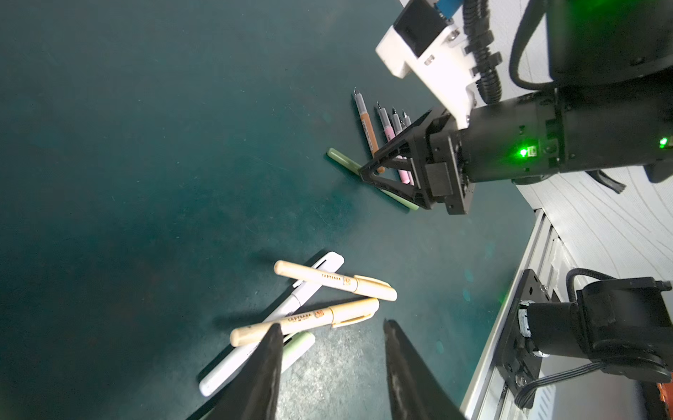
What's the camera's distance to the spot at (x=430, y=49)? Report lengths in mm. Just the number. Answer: 166
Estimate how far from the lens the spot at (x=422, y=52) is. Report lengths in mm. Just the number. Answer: 169
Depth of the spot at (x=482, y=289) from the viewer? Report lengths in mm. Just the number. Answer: 350
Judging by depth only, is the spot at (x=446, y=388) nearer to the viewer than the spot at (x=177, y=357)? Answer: Nope.
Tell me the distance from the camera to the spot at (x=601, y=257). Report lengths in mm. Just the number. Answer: 528
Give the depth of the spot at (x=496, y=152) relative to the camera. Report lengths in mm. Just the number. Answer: 170
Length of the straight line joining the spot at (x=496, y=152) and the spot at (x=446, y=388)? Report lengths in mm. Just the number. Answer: 237
